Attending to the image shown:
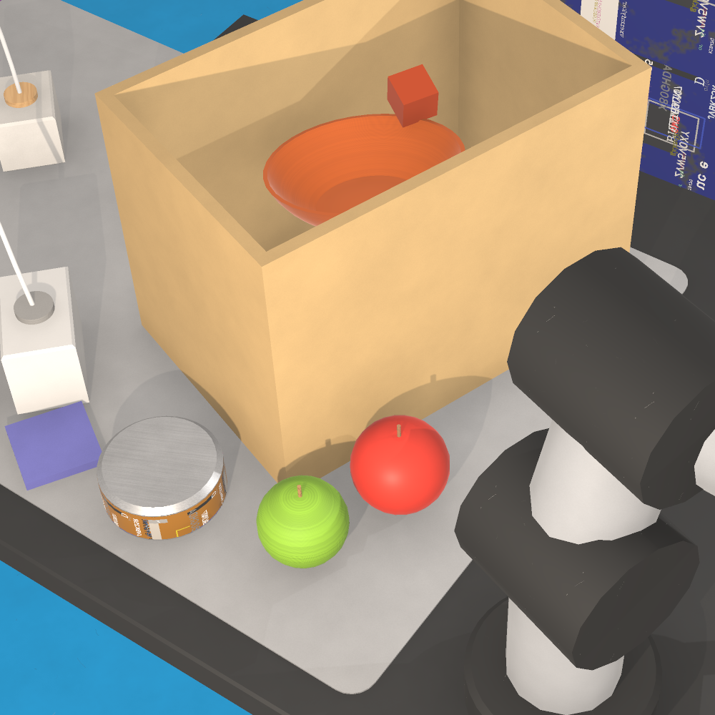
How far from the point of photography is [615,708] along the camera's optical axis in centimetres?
94.0

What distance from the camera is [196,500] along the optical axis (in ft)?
3.46

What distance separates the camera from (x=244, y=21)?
1457mm

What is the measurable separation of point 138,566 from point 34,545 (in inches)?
2.92

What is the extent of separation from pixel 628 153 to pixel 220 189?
290 millimetres

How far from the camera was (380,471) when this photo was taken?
1.04 meters

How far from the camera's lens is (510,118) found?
1199 millimetres

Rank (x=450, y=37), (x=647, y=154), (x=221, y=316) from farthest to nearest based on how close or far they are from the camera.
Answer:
(x=647, y=154) → (x=450, y=37) → (x=221, y=316)

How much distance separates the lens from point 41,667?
1.79 meters

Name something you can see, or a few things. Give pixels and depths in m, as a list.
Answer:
- tile (53, 445): 1.124 m
- bowl (352, 162): 1.151 m

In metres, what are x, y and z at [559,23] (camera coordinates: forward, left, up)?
(1.088, -0.136, 0.225)

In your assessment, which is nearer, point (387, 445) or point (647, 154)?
point (387, 445)

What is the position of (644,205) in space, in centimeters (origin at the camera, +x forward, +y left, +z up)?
(127.5, -22.7, 12.0)

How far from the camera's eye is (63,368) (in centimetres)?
112.5

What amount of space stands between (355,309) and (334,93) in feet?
0.73

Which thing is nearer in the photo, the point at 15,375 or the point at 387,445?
the point at 387,445

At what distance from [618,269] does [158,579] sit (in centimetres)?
41.6

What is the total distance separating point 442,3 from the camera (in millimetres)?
1174
